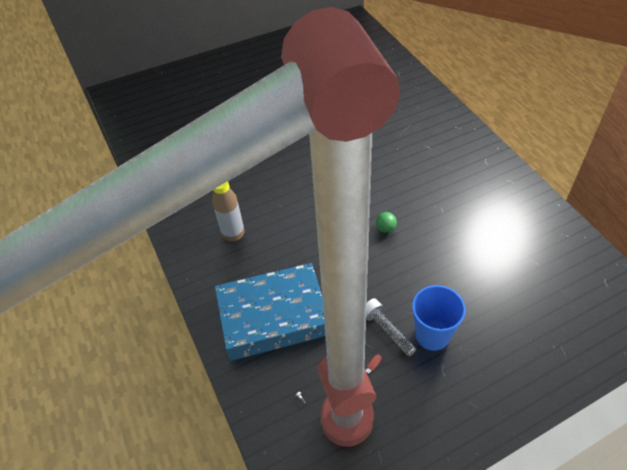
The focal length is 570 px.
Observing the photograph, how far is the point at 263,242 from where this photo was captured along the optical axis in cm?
119.3

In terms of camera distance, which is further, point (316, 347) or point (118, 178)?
point (316, 347)

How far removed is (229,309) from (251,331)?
63 millimetres

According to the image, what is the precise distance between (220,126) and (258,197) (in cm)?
86.5

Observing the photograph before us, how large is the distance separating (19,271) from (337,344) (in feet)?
1.189

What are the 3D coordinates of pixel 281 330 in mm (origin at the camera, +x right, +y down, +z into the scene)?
(-56, 168, 1013)

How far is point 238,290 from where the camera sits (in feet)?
3.513

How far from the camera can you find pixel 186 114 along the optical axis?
1.460 m

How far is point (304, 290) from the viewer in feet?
3.484

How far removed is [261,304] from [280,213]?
260 millimetres

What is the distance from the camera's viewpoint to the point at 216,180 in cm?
42.9

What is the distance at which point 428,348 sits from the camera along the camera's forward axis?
3.331 feet

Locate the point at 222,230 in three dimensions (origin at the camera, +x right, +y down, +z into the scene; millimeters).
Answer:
(-184, -8, 1182)

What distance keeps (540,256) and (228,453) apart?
1167 mm

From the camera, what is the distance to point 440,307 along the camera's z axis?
1022 millimetres

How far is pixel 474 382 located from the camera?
977 mm

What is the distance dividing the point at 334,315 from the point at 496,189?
0.745 metres

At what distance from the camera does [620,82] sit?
1.608m

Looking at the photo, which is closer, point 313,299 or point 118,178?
point 118,178

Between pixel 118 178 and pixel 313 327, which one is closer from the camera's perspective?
pixel 118 178

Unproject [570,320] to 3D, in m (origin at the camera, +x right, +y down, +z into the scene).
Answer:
(0.477, 0.159, 1.039)
